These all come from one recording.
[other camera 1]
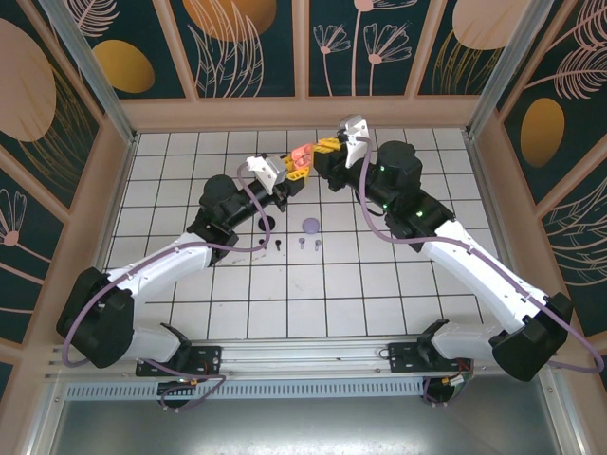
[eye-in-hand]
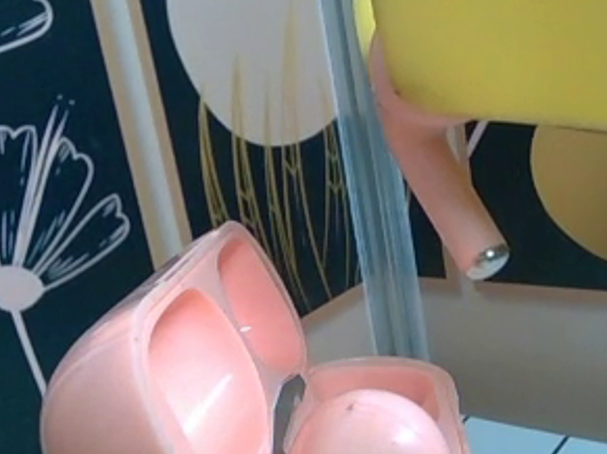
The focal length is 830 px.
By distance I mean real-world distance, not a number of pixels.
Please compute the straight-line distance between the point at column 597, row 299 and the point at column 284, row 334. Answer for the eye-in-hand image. 68.8 centimetres
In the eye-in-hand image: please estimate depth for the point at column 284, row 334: 10.3 centimetres
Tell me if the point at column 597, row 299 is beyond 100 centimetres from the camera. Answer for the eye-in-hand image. No
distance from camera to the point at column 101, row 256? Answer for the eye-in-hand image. 61.4 centimetres
